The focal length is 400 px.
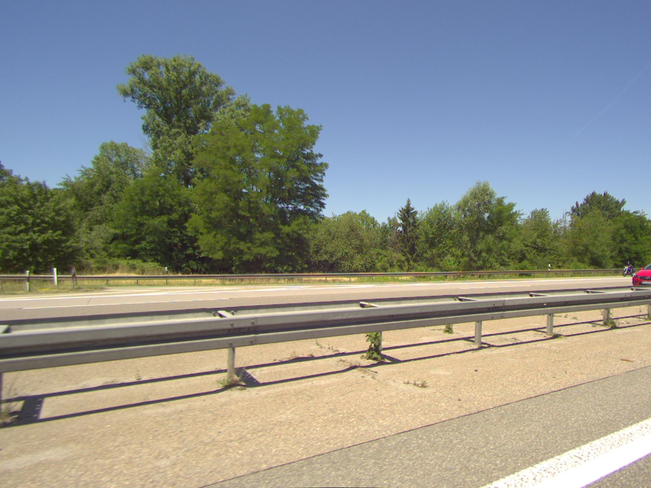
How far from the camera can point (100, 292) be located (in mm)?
17053

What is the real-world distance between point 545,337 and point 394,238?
72206 millimetres

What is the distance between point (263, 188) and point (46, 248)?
19.0 m

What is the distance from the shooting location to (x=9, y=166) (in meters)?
70.0

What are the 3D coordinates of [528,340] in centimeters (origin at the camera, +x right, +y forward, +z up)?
(343, 661, -157)

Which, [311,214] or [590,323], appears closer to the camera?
[590,323]

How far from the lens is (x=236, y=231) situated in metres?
38.6

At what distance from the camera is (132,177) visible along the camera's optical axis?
213ft

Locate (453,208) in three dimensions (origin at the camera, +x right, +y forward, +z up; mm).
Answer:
(13546, 41778, 3635)

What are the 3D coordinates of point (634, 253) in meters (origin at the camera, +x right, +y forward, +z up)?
(43.90, 55.03, -1.25)

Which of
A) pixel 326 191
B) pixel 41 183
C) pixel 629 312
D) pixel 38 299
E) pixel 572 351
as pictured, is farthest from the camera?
pixel 326 191

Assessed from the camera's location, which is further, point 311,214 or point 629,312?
point 311,214

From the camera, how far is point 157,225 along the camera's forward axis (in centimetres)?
5233

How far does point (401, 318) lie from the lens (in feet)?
17.0

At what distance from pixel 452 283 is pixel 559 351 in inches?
653

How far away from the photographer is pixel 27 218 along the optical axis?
109ft

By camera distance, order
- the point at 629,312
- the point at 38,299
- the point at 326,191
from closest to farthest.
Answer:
the point at 629,312 → the point at 38,299 → the point at 326,191

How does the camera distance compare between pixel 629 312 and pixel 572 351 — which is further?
pixel 629 312

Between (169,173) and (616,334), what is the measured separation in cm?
5790

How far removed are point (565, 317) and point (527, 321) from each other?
130 cm

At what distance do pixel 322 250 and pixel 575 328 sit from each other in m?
64.6

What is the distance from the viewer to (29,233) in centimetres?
3258

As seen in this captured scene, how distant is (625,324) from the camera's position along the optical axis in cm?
822
